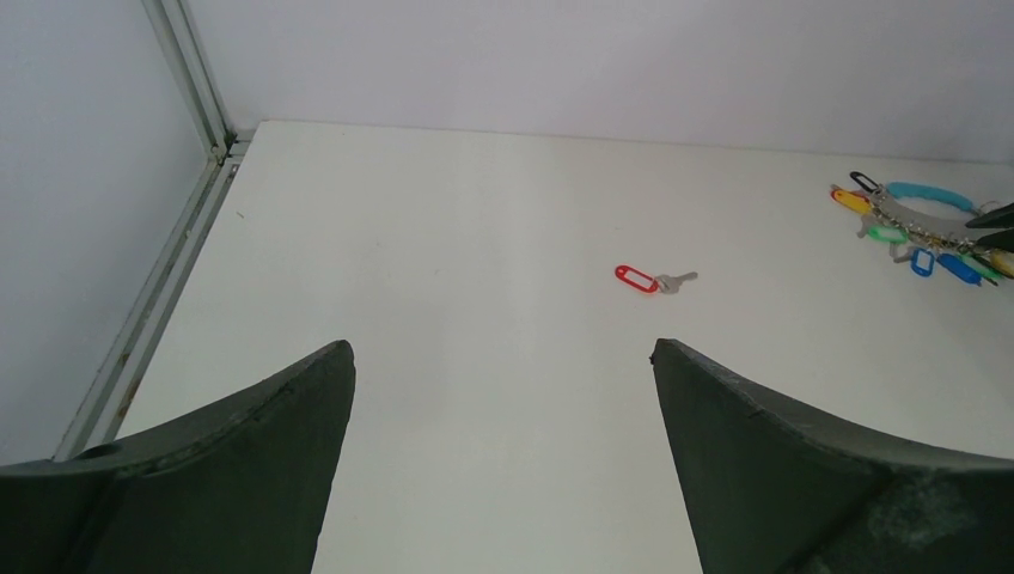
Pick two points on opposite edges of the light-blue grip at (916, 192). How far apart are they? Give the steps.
Real size ≈ 11.4 cm
Edge pixels: (886, 186), (972, 203)
Size in pixels = √((972 - 886)² + (203 - 186)²) = 88 px
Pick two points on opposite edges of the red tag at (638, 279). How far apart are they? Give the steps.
Real size ≈ 4.7 cm
Edge pixels: (616, 268), (656, 289)
Size in pixels = √((656 - 616)² + (289 - 268)²) = 45 px
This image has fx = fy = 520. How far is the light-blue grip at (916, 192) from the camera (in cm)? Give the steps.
Distance = focal length × real size / size in pixels = 520 × 11.4 / 88 = 67.4 cm
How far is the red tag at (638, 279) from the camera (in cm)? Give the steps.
Distance = focal length × real size / size in pixels = 520 × 4.7 / 45 = 54.3 cm
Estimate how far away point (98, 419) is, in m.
0.431
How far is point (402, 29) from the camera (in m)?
0.578
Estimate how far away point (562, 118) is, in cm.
67.8
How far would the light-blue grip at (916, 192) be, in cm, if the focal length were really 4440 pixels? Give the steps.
Distance = focal length × real size / size in pixels = 4440 × 11.4 / 88 = 575.2 cm
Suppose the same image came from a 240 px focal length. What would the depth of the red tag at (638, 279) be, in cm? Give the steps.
Distance = focal length × real size / size in pixels = 240 × 4.7 / 45 = 25.1 cm
